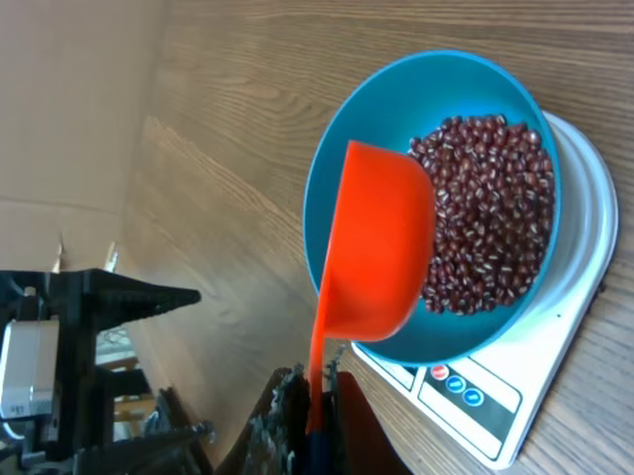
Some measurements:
1. Please compare the spot at (587, 61) and the spot at (36, 156) and say which is nearer to the camera.
That's the spot at (587, 61).
2. distance from camera to the spot at (245, 271)? A rough figure will do.
Maybe 21 in.
3. From where this photo was taken, how far away is the spot at (237, 151)? A rough figure will do.
Maybe 23 in.
4. Please tell me the depth of the spot at (371, 96) as seen from the camera. A rough figure will do.
Roughly 10 in.
5. how far is it the spot at (33, 91) to the spot at (237, 151)
A rough figure will do.
Somewhere around 19 in.
6. Of the spot at (226, 428) and the spot at (33, 91), which lies nearer to the camera?
Pretty sure it's the spot at (226, 428).
